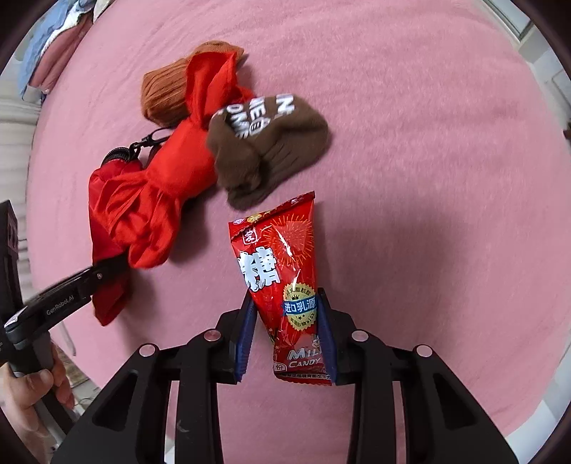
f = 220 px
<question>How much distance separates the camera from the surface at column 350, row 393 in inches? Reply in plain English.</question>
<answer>The scene depth at the surface at column 350, row 393 is 4.7 in.</answer>
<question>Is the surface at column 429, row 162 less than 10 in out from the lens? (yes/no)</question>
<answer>Yes</answer>
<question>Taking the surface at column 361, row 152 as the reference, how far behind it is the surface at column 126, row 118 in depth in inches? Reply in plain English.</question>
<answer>The depth gap between the surface at column 361, row 152 and the farther surface at column 126, row 118 is 2.2 in.</answer>
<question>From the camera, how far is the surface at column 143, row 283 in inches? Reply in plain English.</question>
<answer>The depth of the surface at column 143, row 283 is 6.6 in.</answer>
